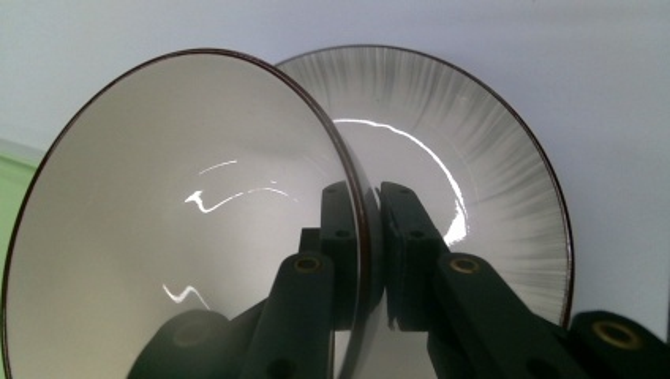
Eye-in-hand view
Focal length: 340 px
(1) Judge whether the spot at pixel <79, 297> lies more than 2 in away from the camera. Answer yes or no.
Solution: Yes.
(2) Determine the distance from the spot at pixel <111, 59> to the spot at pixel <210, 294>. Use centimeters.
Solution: ~21.9 cm.
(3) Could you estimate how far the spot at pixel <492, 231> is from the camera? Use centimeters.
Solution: ~14.1 cm.
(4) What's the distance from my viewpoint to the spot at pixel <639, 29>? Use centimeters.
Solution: ~16.0 cm.
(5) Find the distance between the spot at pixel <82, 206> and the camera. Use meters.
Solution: ~0.130 m.
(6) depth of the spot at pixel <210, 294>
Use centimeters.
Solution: ~14.6 cm.
